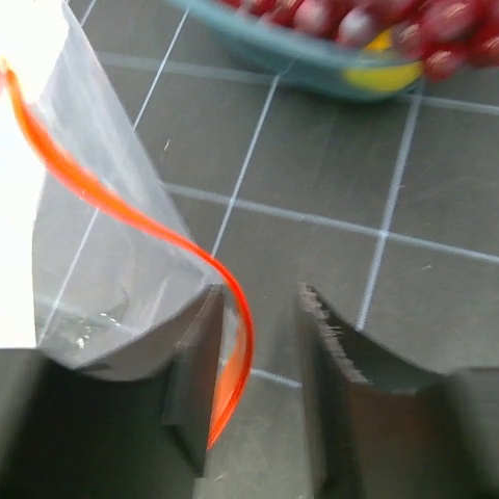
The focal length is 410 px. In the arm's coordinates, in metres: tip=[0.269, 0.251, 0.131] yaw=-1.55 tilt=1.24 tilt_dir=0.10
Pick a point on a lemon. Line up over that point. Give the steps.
Lemon: pixel (389, 64)
Spot straight below the gripper: (300, 341)
Error right in the picture ~ 0.062 m
Error up in the picture ~ 0.133 m
Picture right, in the arm's axes = (cos(yaw), sin(yaw)) = (cos(-1.55), sin(-1.55)) = (0.021, -1.000)
Picture up, in the arm's axes = (-sin(yaw), cos(yaw)) = (1.000, 0.021)
Move = error right * picture right + error up * picture up = 0.062 * (0.021, -1.000) + 0.133 * (1.000, 0.021) = (0.134, -0.059) m
Target = tip + move = (0.269, 0.251) + (0.134, -0.059) = (0.403, 0.192) m
Length of the move = sqrt(0.134**2 + (-0.059)**2) = 0.146 m
Lined up already (within 0.02 m)? 0.146 >= 0.02, so no
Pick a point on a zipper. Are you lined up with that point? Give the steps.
Zipper: pixel (246, 331)
Spot straight below the gripper: (300, 341)
Error right in the picture ~ -0.034 m
Error up in the picture ~ 0.007 m
Picture right, in the arm's axes = (cos(yaw), sin(yaw)) = (cos(-1.55), sin(-1.55)) = (0.021, -1.000)
Picture up, in the arm's axes = (-sin(yaw), cos(yaw)) = (1.000, 0.021)
Move = error right * picture right + error up * picture up = -0.034 * (0.021, -1.000) + 0.007 * (1.000, 0.021) = (0.006, 0.034) m
Target = tip + move = (0.269, 0.251) + (0.006, 0.034) = (0.275, 0.285) m
Length of the move = sqrt(0.006**2 + 0.034**2) = 0.035 m
Lined up (within 0.02 m)? 0.035 >= 0.02, so no
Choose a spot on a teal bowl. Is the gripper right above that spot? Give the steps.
Teal bowl: pixel (316, 75)
Spot straight below the gripper: (300, 341)
Error right in the picture ~ 0.021 m
Error up in the picture ~ 0.172 m
Picture right, in the arm's axes = (cos(yaw), sin(yaw)) = (cos(-1.55), sin(-1.55)) = (0.021, -1.000)
Picture up, in the arm's axes = (-sin(yaw), cos(yaw)) = (1.000, 0.021)
Move = error right * picture right + error up * picture up = 0.021 * (0.021, -1.000) + 0.172 * (1.000, 0.021) = (0.172, -0.017) m
Target = tip + move = (0.269, 0.251) + (0.172, -0.017) = (0.441, 0.234) m
Length of the move = sqrt(0.172**2 + (-0.017)**2) = 0.173 m
Lined up (within 0.02 m)? 0.173 >= 0.02, so no
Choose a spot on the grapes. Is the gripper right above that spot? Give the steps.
Grapes: pixel (451, 31)
Spot straight below the gripper: (300, 341)
Error right in the picture ~ 0.084 m
Error up in the picture ~ 0.113 m
Picture right, in the arm's axes = (cos(yaw), sin(yaw)) = (cos(-1.55), sin(-1.55)) = (0.021, -1.000)
Picture up, in the arm's axes = (-sin(yaw), cos(yaw)) = (1.000, 0.021)
Move = error right * picture right + error up * picture up = 0.084 * (0.021, -1.000) + 0.113 * (1.000, 0.021) = (0.115, -0.082) m
Target = tip + move = (0.269, 0.251) + (0.115, -0.082) = (0.384, 0.169) m
Length of the move = sqrt(0.115**2 + (-0.082)**2) = 0.141 m
Lined up (within 0.02 m)? 0.141 >= 0.02, so no
